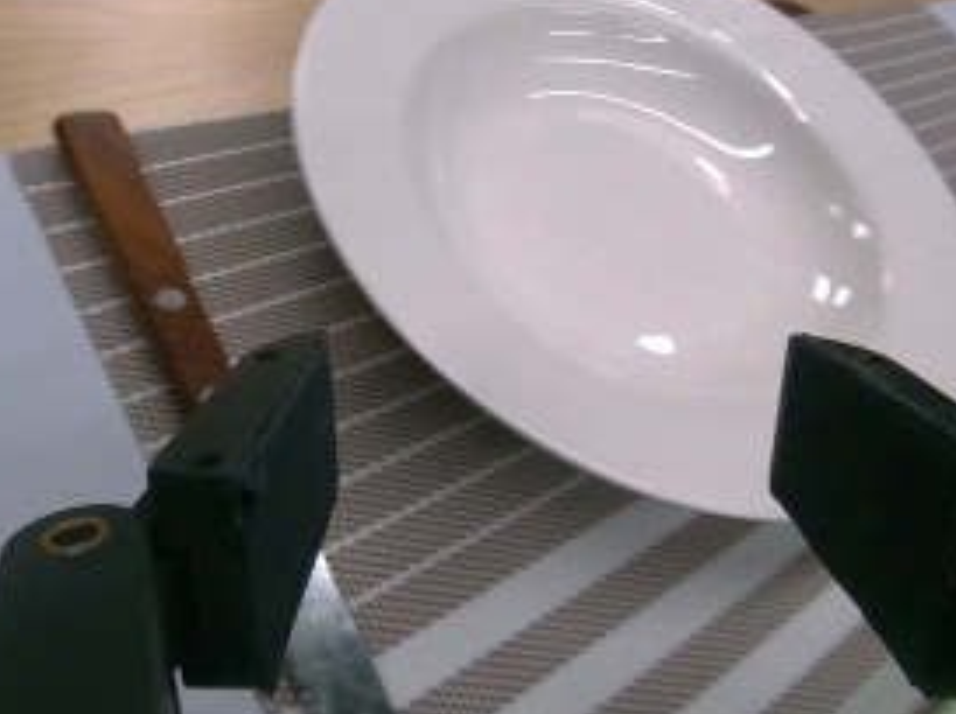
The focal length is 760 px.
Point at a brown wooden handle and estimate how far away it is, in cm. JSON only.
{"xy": [96, 141], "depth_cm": 19.1}
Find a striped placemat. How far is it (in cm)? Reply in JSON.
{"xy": [625, 649], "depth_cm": 17.8}
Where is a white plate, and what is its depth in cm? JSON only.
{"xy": [625, 190], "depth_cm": 24.7}
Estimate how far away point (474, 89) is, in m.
0.23
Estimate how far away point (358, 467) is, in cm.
18.1
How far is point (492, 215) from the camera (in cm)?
22.3
